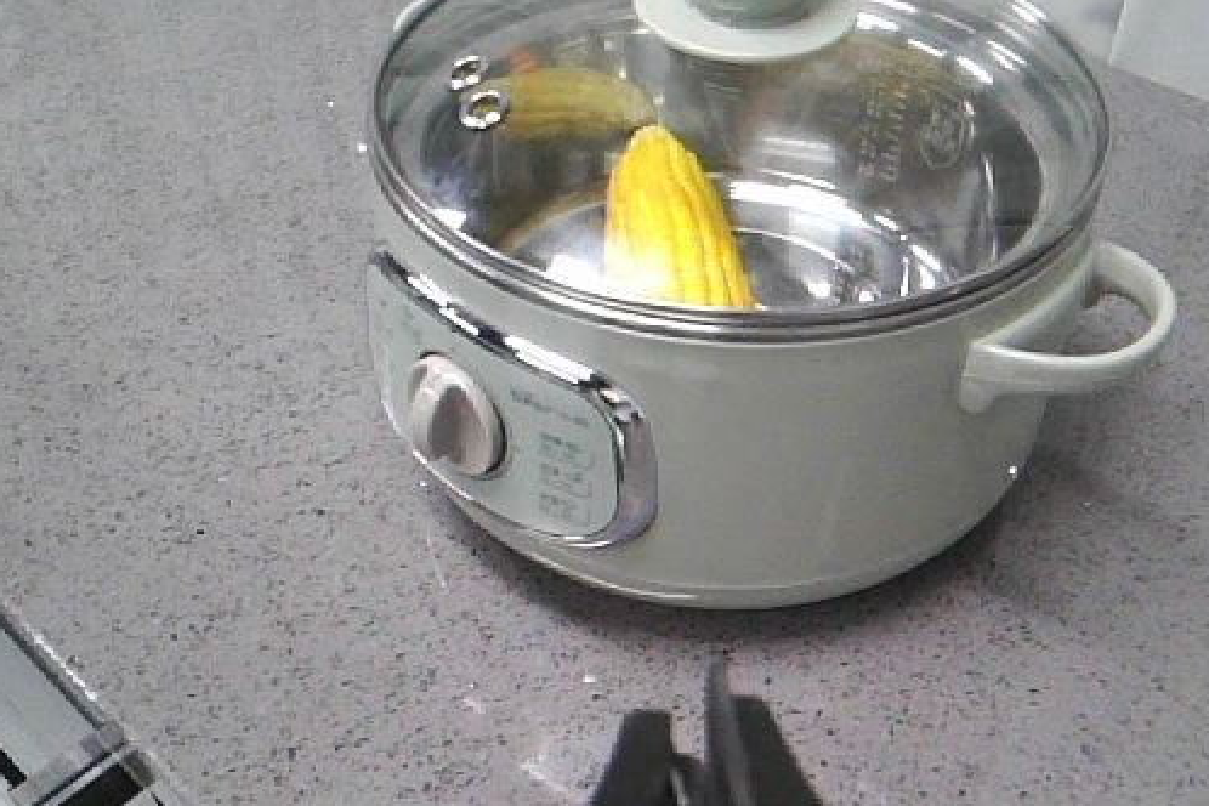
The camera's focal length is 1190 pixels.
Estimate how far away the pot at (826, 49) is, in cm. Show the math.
Physical span ≈ 23.5 cm
Opposite edges: (373, 351), (1100, 169)
Span in pixels = √((1100 − 373)² + (351 − 169)²) = 749 px
Distance from the camera = focal length × physical span / span in pixels = 1190 × 23.5 / 749 = 37.3 cm
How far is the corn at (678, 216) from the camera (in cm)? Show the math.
Physical span ≈ 4.3 cm
Opposite edges: (608, 216), (724, 216)
Span in pixels = 724 − 608 = 116 px
Distance from the camera = focal length × physical span / span in pixels = 1190 × 4.3 / 116 = 44.1 cm
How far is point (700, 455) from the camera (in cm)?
34.1
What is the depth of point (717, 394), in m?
0.326
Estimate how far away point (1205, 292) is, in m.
0.563
